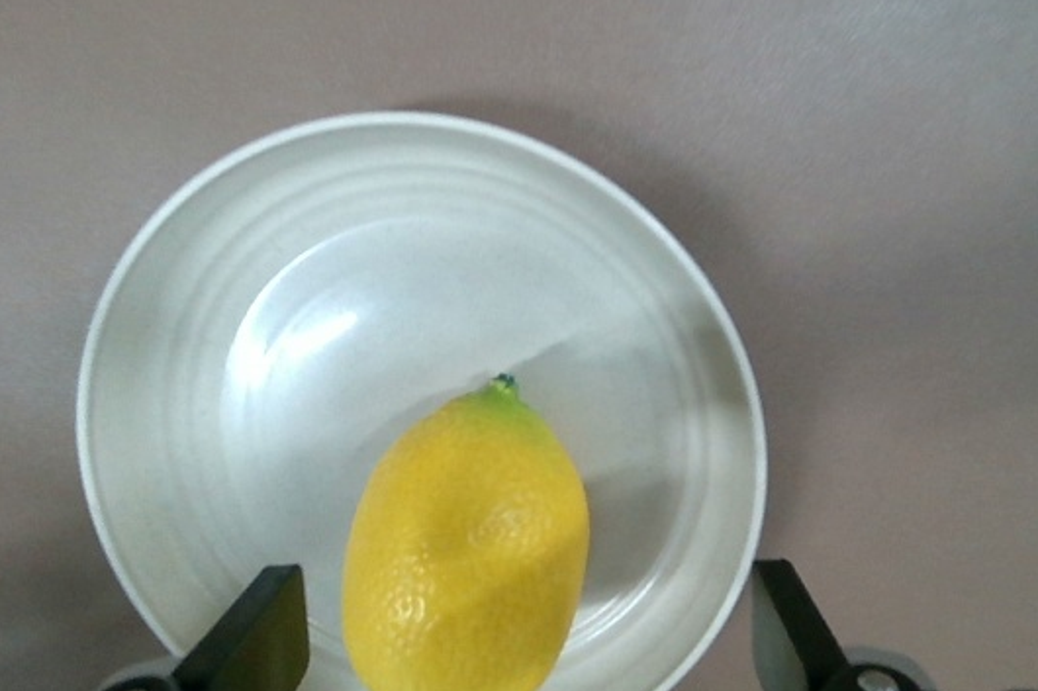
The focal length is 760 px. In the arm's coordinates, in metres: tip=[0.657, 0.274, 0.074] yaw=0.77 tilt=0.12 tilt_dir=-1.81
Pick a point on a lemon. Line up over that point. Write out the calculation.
Lemon: at (469, 537)
Spot straight below the gripper: (541, 535)
Offset right in the image ≈ -0.016 m
Offset up in the image ≈ 0.002 m
Image right, in the arm's axes = (cos(yaw), sin(yaw)) = (cos(0.77), sin(0.77)) = (0.718, 0.696)
Image up, in the arm's axes = (-sin(yaw), cos(yaw)) = (-0.696, 0.718)
Move = offset right × image right + offset up × image up = -0.016 × (0.718, 0.696) + 0.002 × (-0.696, 0.718) = (-0.013, -0.010) m
New position = tip + move = (0.657, 0.274) + (-0.013, -0.010) = (0.644, 0.264) m
Length of the move = √((-0.013)² + (-0.010)²) = 0.016 m
Lined up to begin with (within 0.02 m)? 0.016 < 0.02, so yes
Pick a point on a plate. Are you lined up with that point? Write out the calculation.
Plate: at (361, 265)
Spot straight below the gripper: (541, 535)
Offset right in the image ≈ -0.061 m
Offset up in the image ≈ 0.058 m
Image right, in the arm's axes = (cos(yaw), sin(yaw)) = (cos(0.77), sin(0.77)) = (0.718, 0.696)
Image up, in the arm's axes = (-sin(yaw), cos(yaw)) = (-0.696, 0.718)
Move = offset right × image right + offset up × image up = -0.061 × (0.718, 0.696) + 0.058 × (-0.696, 0.718) = (-0.084, -0.001) m
New position = tip + move = (0.657, 0.274) + (-0.084, -0.001) = (0.573, 0.273) m
Length of the move = √((-0.084)² + (-0.001)²) = 0.084 m
Lined up (within 0.02 m)? 0.084 ≥ 0.02, so no
